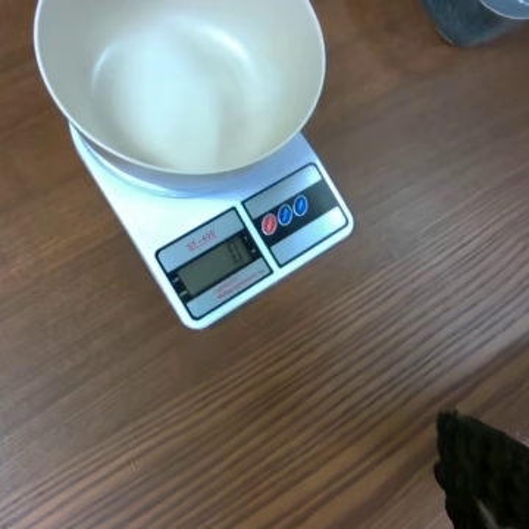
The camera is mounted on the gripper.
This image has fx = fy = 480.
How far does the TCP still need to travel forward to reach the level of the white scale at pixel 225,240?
0.241 m.
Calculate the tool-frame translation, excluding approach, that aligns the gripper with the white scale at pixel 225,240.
0.001 m right; 0.061 m down.
